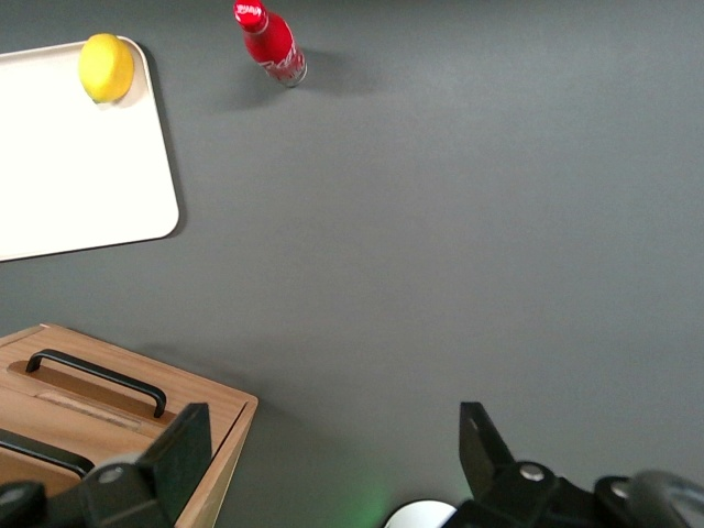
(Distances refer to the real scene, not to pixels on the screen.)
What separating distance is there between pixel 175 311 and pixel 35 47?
39.3 cm

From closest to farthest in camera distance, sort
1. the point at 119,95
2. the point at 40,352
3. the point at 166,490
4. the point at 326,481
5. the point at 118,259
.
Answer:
the point at 166,490 → the point at 40,352 → the point at 119,95 → the point at 118,259 → the point at 326,481

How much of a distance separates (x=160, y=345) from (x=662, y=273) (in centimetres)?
73.3

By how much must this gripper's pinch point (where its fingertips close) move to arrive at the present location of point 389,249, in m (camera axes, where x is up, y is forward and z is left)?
(0.075, 0.439, -0.056)

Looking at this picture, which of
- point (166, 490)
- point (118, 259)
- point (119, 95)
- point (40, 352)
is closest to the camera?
point (166, 490)

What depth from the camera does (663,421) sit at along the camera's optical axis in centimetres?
63.4

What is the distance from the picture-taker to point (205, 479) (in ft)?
1.444

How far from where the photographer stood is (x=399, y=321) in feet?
2.005

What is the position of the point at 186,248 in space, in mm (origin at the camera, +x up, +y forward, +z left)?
(23, 596, 240)

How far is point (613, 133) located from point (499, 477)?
609mm

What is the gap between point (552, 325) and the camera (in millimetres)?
610

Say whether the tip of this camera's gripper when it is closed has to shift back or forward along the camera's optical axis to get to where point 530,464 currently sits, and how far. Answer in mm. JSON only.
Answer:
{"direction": "back", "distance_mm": 59}

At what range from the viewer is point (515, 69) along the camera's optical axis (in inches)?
21.79

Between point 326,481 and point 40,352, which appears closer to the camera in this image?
point 40,352

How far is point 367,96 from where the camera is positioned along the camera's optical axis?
0.560 metres

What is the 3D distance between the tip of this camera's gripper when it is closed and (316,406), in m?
0.507

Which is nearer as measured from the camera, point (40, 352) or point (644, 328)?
point (40, 352)

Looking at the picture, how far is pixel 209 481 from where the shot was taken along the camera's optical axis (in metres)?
0.440

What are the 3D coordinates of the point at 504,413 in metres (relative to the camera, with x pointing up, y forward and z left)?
(-0.223, 0.633, -0.221)

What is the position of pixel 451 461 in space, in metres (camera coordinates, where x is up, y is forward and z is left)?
(-0.302, 0.647, -0.145)

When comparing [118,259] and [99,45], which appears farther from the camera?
[118,259]

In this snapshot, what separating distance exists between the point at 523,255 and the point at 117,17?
631 millimetres

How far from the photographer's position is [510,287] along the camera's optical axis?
0.602 meters

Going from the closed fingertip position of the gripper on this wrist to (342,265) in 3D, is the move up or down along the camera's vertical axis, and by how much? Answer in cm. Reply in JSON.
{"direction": "up", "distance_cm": 5.2}

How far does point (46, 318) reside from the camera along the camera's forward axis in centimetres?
61.5

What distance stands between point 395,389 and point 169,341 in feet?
1.113

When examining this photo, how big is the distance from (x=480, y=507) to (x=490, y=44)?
0.595 meters
